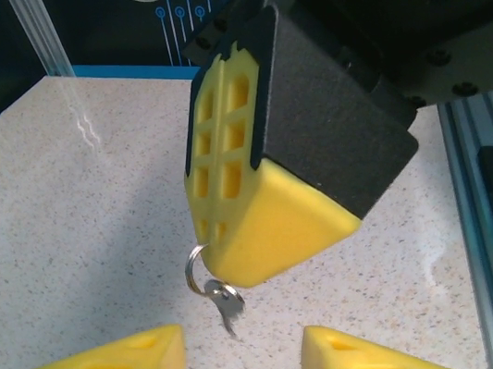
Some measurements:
How far is the key at <230, 304> from the end effector fingertips? Round it. Don't use digits. -> Two centimetres
